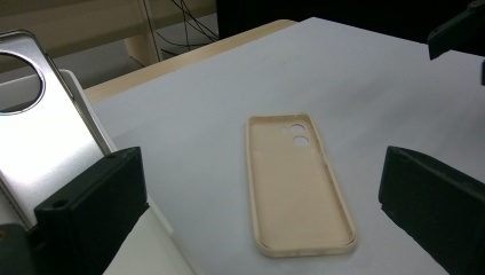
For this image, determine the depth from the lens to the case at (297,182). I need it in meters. ~0.245 meters
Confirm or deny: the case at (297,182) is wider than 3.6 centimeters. yes
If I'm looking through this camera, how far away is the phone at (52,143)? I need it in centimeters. ~21.9 centimeters
